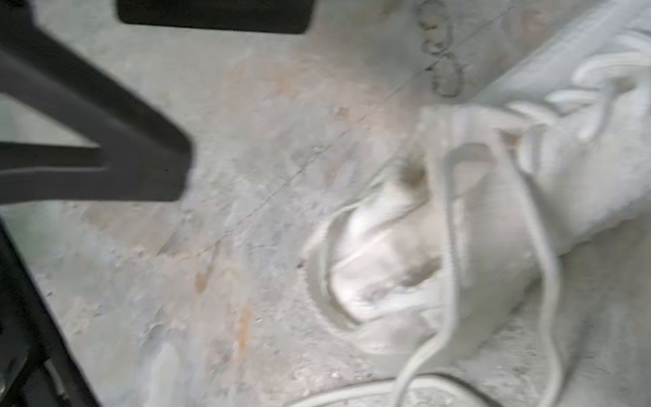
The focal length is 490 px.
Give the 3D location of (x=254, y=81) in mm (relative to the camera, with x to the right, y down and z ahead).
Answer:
(-43, -72, 316)

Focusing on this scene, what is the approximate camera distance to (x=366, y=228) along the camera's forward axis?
170mm

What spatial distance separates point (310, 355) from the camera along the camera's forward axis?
24.2 centimetres

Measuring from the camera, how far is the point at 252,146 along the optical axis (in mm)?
301

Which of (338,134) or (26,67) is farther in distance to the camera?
(338,134)

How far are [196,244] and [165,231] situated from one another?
0.03 metres

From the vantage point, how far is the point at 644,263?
0.576 ft

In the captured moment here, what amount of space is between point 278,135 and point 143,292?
126 millimetres

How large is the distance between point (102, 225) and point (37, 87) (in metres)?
0.27

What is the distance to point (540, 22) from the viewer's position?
0.22 meters

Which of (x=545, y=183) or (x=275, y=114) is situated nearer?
(x=545, y=183)

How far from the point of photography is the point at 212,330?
0.28 m

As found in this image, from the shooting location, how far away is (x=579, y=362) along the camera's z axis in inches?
7.07

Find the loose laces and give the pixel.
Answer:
[417,405]

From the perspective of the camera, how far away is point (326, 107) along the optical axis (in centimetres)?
27.9

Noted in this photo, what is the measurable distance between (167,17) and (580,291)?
18.4 cm

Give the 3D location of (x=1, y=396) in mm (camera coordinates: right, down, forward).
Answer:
(-211, 119, 344)

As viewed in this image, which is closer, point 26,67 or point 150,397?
point 26,67
